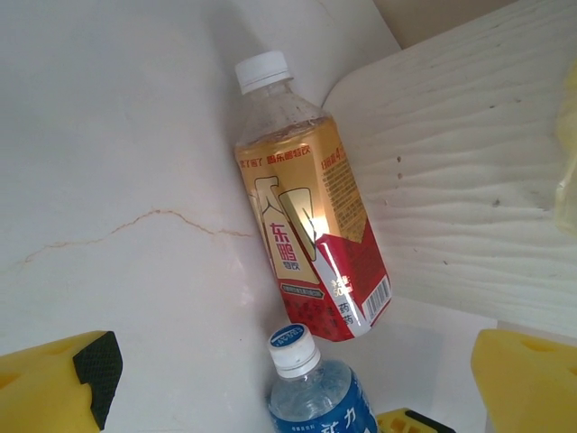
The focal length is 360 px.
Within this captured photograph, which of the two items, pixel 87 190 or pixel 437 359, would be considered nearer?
pixel 87 190

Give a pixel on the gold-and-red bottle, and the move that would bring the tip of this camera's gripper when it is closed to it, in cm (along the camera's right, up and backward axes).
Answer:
(311, 244), offset (1.1, 1.9, -11.1)

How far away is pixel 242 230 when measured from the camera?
0.235 metres

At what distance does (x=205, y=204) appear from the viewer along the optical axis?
215 millimetres

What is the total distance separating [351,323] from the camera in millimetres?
220

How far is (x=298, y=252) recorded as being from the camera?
209mm

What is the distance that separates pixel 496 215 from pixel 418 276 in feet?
0.255

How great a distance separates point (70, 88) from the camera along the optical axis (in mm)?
164

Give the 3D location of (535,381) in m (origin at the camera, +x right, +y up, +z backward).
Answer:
(0.050, -0.034, -0.071)

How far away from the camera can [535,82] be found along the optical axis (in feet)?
0.564

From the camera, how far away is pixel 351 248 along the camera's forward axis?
214mm

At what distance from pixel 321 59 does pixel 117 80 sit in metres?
0.175

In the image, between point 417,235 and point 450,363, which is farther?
point 450,363

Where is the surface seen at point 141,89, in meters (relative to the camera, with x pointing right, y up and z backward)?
(-0.079, 0.067, -0.188)

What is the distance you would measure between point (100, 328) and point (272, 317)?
116 millimetres

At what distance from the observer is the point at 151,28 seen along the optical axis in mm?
192

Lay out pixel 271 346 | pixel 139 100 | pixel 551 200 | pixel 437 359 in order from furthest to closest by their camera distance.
pixel 437 359, pixel 271 346, pixel 139 100, pixel 551 200

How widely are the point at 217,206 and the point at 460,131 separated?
0.487ft
